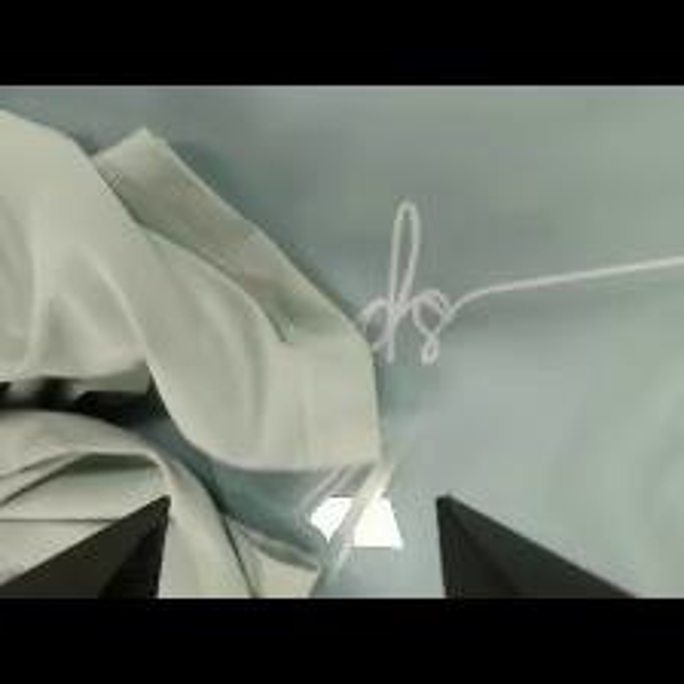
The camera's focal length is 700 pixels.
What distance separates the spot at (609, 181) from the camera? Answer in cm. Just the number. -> 16.4
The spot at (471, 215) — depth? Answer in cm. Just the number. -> 18.3
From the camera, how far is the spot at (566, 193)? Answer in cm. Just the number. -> 17.0
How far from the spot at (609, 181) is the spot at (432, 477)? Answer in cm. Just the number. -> 10.3
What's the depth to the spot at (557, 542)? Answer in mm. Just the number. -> 211
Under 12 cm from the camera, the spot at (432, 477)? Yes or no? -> no
